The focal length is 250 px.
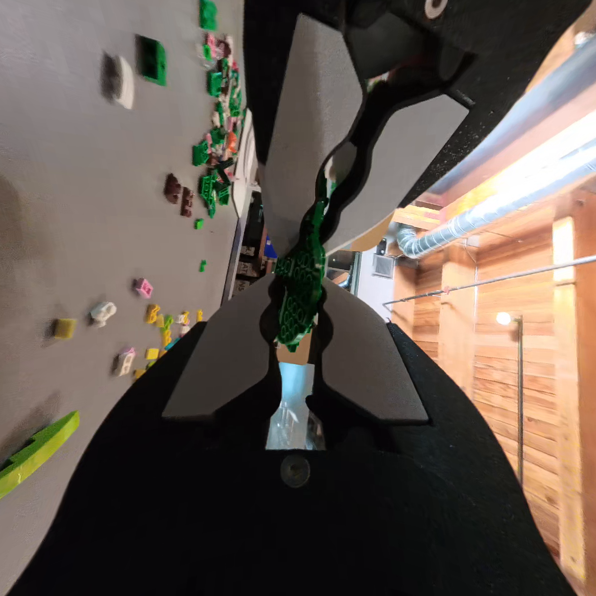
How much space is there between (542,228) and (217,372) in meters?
3.57

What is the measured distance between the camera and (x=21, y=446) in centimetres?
9.6

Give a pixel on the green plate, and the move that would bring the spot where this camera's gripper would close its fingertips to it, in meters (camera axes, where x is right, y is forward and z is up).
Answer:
(300, 300), offset (0.001, -0.025, -0.011)

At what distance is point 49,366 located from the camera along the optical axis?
0.337 feet

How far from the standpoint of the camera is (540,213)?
256.2 cm

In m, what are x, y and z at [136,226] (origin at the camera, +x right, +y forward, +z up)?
(-0.096, 0.149, 0.043)

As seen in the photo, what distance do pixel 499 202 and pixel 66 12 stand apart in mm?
2820

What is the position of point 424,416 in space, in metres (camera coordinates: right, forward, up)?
(0.032, 0.064, -0.030)

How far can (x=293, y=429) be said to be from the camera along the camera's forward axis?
155.96 inches

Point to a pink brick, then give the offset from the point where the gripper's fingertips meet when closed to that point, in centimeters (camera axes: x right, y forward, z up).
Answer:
(143, 287), offset (-10.1, 2.0, -0.3)

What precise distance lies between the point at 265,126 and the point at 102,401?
169 millimetres

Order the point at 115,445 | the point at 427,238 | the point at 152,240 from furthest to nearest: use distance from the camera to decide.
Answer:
the point at 427,238, the point at 152,240, the point at 115,445

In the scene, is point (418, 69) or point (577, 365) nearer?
point (418, 69)

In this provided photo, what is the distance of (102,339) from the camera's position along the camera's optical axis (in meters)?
0.14

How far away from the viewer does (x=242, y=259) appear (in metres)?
2.20

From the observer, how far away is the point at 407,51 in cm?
7.6

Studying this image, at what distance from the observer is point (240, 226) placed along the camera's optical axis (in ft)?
2.14

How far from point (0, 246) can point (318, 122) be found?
108mm

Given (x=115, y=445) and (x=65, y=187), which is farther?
(x=65, y=187)
